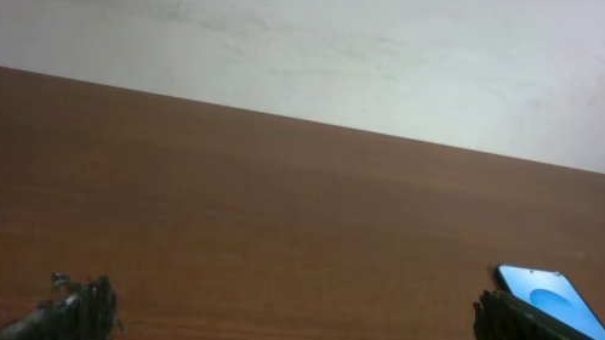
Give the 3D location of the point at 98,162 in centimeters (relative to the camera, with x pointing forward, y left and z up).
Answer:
(42.9, 22.3, 0.9)

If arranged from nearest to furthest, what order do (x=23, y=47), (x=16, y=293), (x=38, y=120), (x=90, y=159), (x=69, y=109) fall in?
(x=16, y=293) → (x=90, y=159) → (x=38, y=120) → (x=69, y=109) → (x=23, y=47)

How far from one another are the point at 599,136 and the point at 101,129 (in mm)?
764

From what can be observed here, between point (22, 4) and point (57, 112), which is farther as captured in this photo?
point (22, 4)

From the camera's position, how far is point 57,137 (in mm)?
452

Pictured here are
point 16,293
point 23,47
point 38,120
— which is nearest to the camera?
point 16,293

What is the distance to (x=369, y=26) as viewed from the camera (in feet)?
1.835

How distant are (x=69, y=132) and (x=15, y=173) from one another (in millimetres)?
94

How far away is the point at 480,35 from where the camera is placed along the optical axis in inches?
22.32

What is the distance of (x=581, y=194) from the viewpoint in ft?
1.953

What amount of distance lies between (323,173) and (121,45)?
1.146 feet

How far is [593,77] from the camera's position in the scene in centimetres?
59.8

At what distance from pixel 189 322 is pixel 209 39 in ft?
1.362

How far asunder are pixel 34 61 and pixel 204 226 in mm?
424

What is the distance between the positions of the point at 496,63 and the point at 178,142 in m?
0.474

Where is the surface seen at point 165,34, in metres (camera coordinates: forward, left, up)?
(0.563, 0.196, 0.194)

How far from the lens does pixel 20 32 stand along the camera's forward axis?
55.8 cm

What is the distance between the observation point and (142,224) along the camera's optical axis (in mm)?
361

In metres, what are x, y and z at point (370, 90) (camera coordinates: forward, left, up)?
(0.608, -0.105, 0.123)

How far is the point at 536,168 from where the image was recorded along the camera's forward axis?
0.648 meters

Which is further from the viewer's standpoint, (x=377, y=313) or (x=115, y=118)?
(x=115, y=118)

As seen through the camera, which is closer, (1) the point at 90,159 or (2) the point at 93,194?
(2) the point at 93,194

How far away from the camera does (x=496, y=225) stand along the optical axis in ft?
1.567
